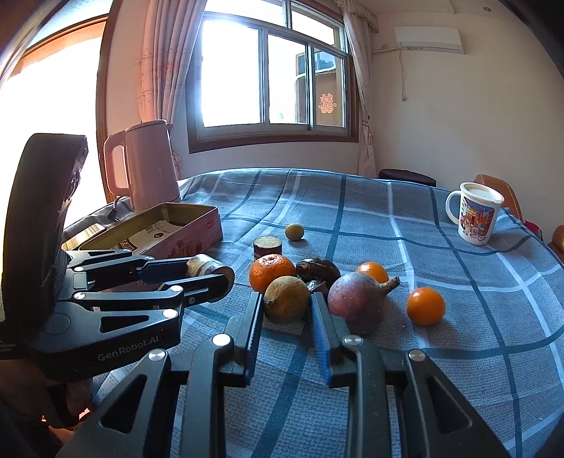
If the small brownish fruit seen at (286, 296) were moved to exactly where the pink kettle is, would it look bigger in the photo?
no

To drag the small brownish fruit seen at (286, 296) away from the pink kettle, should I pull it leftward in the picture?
no

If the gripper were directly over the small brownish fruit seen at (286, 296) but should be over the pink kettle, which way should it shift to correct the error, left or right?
left

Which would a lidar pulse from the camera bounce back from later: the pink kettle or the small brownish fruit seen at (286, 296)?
the pink kettle

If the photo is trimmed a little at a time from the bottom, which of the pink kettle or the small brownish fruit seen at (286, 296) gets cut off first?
the small brownish fruit

